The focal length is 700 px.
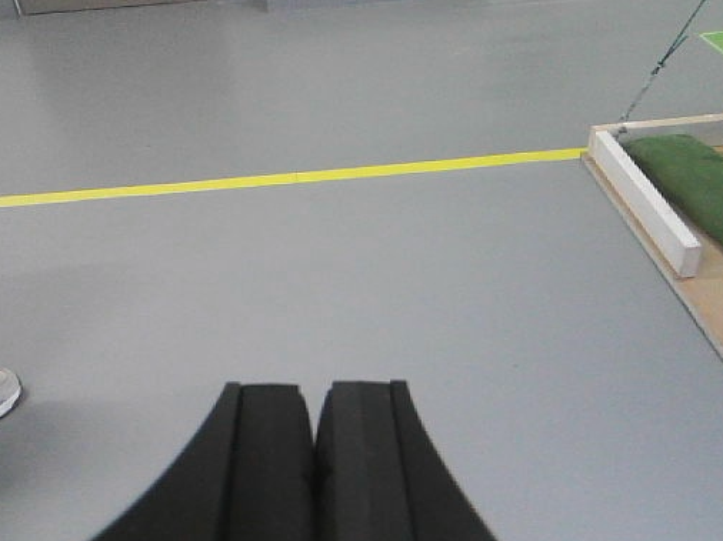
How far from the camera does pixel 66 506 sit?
1122 mm

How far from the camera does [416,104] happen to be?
7.257 ft

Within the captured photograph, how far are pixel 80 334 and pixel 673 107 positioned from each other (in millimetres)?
1744

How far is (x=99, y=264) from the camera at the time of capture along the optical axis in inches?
64.13

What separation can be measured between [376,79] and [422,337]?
1266mm

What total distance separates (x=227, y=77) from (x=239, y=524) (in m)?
2.519

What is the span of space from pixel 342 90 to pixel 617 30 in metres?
1.036

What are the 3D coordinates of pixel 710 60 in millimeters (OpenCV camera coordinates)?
(1120, -678, 2355)

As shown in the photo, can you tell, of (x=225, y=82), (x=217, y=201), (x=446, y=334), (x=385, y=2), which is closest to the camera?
(x=446, y=334)

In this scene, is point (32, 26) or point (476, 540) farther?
point (32, 26)

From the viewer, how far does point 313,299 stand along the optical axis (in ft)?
4.890

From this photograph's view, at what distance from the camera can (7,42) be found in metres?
2.925

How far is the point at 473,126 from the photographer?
2.076 m

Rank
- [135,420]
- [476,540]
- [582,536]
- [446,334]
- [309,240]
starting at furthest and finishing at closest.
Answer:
[309,240]
[446,334]
[135,420]
[582,536]
[476,540]

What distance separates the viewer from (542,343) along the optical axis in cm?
136.0

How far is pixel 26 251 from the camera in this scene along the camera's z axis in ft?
5.541

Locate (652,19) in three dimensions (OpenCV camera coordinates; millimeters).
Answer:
(1054, -918, 2646)

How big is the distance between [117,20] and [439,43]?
145.8 cm

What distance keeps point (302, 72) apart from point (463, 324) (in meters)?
1.402

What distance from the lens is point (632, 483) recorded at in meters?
1.119

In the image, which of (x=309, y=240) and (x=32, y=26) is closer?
(x=309, y=240)

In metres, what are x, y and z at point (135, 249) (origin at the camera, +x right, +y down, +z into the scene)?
(-0.543, -0.051, 1.670)

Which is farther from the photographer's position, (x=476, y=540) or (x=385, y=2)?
(x=385, y=2)
